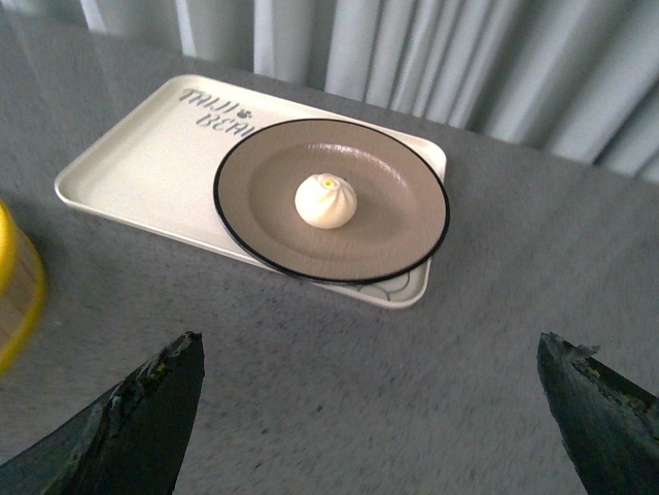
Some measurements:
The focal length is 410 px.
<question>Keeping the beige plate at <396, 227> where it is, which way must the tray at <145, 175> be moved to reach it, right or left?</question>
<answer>right</answer>
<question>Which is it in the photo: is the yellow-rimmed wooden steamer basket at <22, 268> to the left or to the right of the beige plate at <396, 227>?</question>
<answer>left</answer>
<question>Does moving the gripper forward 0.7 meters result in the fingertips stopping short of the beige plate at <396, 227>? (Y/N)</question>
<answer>N</answer>
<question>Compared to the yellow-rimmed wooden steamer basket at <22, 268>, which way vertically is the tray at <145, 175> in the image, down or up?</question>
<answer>up</answer>
